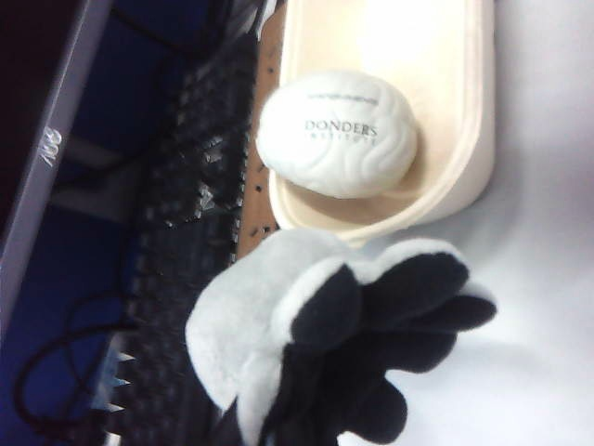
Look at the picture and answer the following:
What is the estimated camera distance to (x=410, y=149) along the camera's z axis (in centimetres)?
18.8

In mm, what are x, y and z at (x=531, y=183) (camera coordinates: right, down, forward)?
(87, -16, 164)

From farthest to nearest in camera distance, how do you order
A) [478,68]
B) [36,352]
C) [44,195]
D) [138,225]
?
[138,225], [36,352], [44,195], [478,68]

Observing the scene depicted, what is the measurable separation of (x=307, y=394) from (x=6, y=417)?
1.234 ft

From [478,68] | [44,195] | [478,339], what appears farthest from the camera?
[44,195]

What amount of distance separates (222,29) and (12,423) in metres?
0.43

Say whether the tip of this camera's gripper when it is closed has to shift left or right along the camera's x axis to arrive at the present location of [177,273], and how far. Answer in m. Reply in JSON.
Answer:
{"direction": "left", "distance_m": 0.083}

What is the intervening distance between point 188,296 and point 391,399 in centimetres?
18.8

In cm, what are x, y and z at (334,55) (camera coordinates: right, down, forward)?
(1.7, -9.7, 24.2)

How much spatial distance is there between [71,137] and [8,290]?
15.9 centimetres

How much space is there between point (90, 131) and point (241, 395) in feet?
1.26

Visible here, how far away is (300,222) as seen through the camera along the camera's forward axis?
0.20 meters

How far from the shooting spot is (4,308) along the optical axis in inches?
11.17

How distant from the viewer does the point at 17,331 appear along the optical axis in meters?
0.40

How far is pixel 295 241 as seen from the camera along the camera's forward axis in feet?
0.38

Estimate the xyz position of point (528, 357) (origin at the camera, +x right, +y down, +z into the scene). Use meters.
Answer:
(0.078, 0.046, 0.148)

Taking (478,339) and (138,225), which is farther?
(138,225)

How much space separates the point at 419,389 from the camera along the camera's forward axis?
17.8 cm

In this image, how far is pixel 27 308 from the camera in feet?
1.32

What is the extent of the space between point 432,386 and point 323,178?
98 millimetres

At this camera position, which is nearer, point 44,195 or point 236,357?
point 236,357

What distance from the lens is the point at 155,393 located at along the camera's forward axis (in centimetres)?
28.9

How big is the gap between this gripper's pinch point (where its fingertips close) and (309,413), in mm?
13

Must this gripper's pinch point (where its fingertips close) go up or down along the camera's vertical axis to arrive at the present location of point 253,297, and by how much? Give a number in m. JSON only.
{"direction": "up", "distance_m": 0.020}

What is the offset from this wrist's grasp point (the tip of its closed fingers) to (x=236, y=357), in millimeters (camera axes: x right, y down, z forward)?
(-7, -6, 6)

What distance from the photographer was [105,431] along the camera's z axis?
35.8 cm
